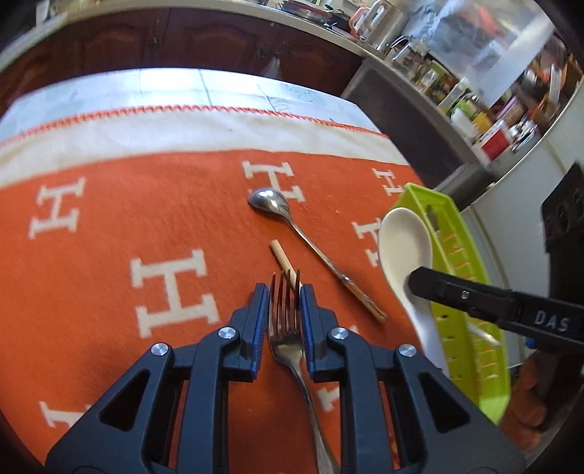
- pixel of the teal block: not found
- distance from the spot at (471, 299) to the metal fork located at (287, 328): 10.6cm
